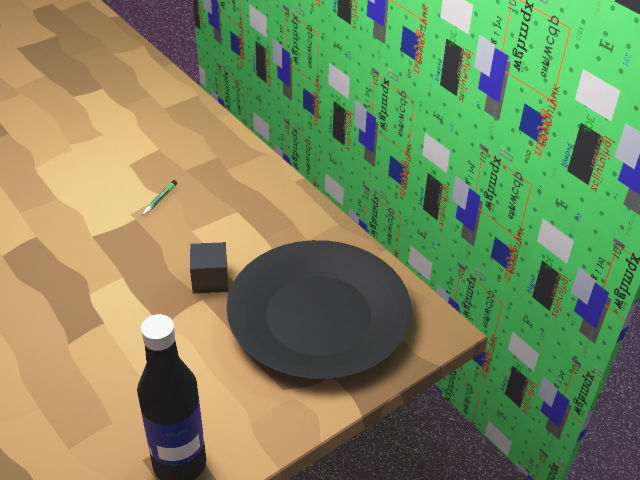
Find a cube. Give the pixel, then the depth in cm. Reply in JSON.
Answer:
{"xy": [208, 267], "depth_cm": 113.3}

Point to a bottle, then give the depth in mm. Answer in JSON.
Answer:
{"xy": [170, 405], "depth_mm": 861}

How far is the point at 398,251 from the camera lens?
1872 mm

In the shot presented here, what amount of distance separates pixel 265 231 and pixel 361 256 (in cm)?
15.1

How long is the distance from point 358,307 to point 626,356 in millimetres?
1154

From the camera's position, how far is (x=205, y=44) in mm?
2209

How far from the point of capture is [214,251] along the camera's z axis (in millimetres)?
1155

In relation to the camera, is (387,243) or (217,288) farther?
(387,243)

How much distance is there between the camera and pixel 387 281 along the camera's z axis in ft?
3.815

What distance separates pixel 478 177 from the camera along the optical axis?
1.550 meters

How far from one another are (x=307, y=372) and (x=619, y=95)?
589 millimetres

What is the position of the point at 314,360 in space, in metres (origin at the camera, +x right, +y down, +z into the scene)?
(-0.007, 0.148, 1.077)

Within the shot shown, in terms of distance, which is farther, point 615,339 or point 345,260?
point 615,339

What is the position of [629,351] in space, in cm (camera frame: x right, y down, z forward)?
(73.3, 26.4, 207.7)

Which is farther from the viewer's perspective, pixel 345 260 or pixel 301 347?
pixel 345 260

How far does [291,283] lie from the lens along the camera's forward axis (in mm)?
1175

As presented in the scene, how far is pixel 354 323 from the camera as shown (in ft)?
3.696

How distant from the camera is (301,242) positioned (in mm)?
1204

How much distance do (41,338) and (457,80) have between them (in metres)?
0.802
